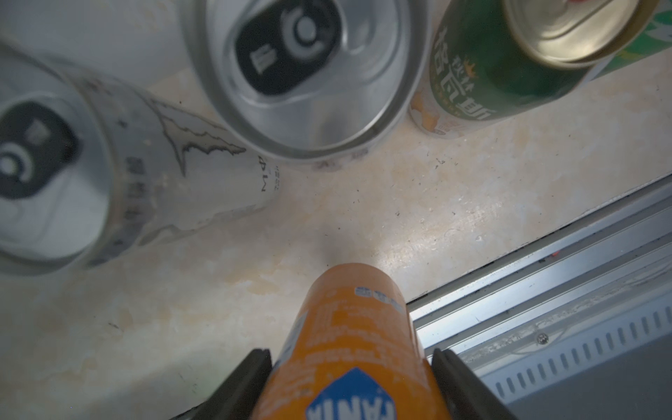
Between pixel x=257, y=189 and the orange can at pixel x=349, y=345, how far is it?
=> 10.2 cm
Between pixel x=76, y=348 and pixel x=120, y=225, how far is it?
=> 27.9 cm
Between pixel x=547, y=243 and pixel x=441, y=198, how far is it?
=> 10.3 cm
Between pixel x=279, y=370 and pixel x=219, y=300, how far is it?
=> 17.1 cm
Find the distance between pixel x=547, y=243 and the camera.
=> 20.8 cm
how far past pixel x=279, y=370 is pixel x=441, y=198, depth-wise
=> 12.6 cm
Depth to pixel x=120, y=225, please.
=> 6.1 cm
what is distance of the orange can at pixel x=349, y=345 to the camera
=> 7.2 cm
